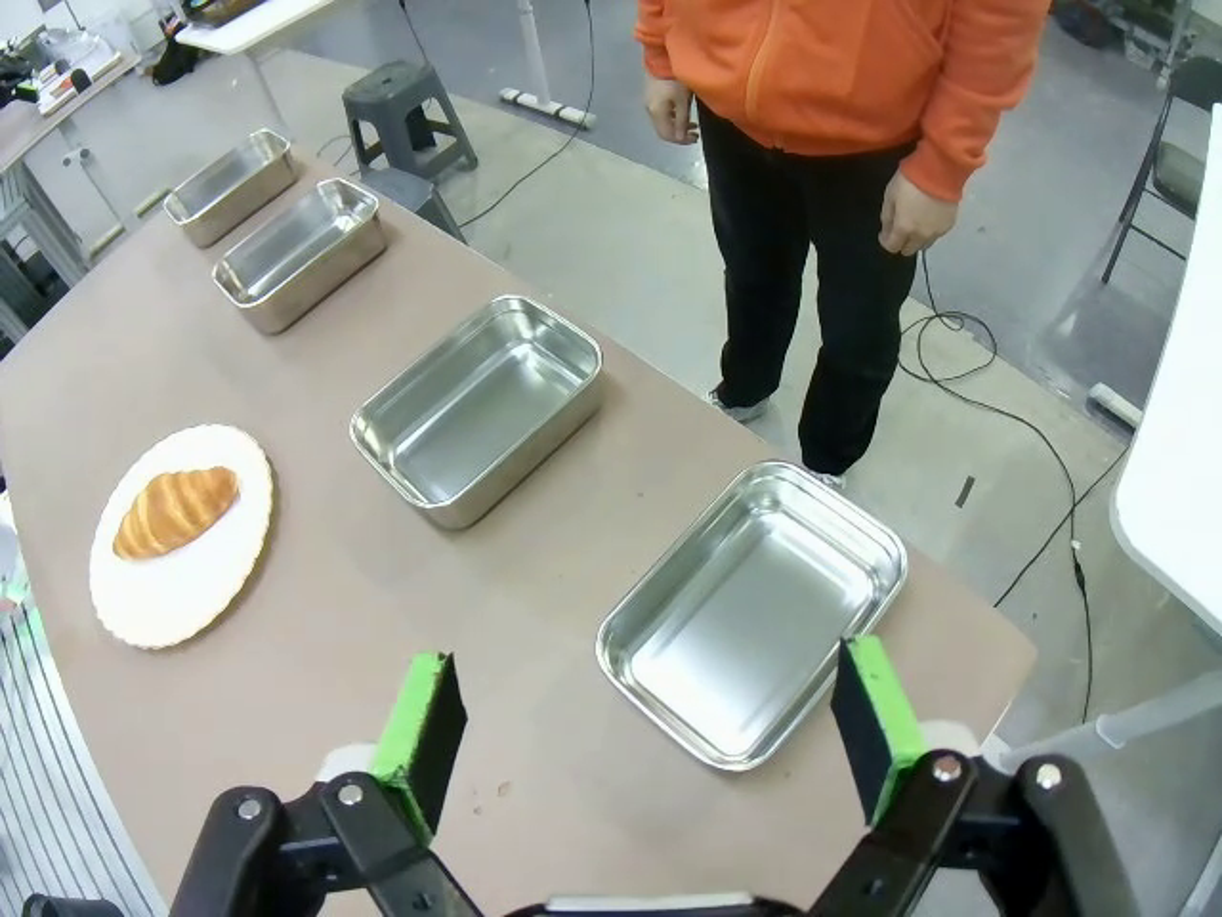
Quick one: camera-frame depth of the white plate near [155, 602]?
Around 50.2 centimeters
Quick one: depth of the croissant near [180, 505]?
Around 51.3 centimeters
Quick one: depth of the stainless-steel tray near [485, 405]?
Around 57.0 centimeters
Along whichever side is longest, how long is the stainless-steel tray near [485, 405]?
Around 19.1 centimeters
